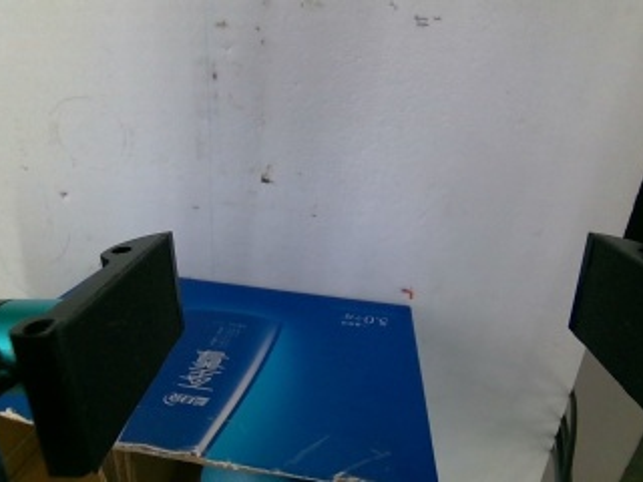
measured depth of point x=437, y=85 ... 280 millimetres
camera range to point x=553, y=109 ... 278 millimetres
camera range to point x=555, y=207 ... 300 millimetres
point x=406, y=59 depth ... 276 millimetres
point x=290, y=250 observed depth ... 330 millimetres
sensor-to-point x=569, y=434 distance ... 371 millimetres
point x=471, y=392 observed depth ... 362 millimetres
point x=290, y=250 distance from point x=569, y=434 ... 293 millimetres
